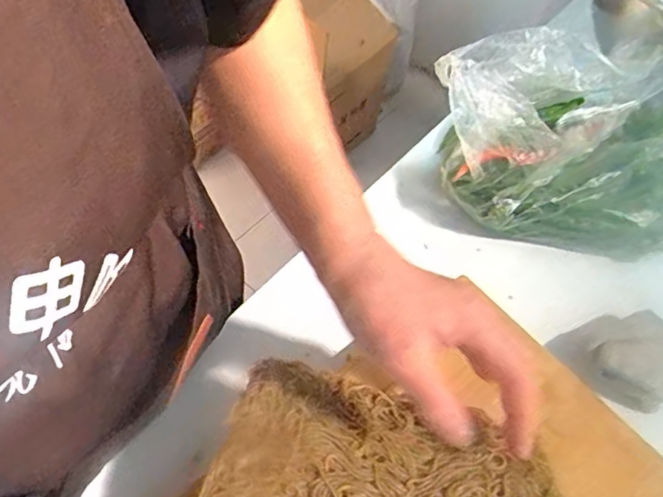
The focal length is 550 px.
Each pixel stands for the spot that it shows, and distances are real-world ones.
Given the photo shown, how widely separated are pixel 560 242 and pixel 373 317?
355 millimetres

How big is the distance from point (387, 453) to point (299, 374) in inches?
2.99

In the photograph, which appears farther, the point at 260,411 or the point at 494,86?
the point at 494,86

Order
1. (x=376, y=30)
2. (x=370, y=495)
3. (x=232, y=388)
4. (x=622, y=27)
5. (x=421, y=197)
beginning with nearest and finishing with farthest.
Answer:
(x=370, y=495), (x=232, y=388), (x=421, y=197), (x=622, y=27), (x=376, y=30)

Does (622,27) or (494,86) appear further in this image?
(622,27)

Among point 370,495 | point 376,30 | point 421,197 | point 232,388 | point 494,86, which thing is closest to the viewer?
point 370,495

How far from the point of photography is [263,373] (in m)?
0.371

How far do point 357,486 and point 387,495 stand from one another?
0.019m

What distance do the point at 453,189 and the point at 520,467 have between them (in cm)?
28.3

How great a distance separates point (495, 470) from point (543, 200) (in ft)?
0.957

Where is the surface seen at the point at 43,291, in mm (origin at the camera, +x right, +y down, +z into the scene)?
(-96, 14, 176)

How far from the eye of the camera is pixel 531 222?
56.3 centimetres

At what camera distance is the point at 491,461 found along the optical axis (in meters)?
0.357

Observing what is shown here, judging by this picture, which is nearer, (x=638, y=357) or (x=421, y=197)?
(x=638, y=357)

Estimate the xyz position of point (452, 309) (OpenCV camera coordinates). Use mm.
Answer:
(67, 34, 311)

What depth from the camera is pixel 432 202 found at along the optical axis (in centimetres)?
60.9

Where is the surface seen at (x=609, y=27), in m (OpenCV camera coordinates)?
(0.381, -0.306, 0.785)

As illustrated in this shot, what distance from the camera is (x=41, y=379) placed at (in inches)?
9.47

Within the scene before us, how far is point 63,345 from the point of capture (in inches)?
9.46

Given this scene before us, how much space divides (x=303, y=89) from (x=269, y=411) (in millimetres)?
207

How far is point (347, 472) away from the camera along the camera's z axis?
1.122 ft

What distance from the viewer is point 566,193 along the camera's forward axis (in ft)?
1.818

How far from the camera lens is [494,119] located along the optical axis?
53.9 centimetres
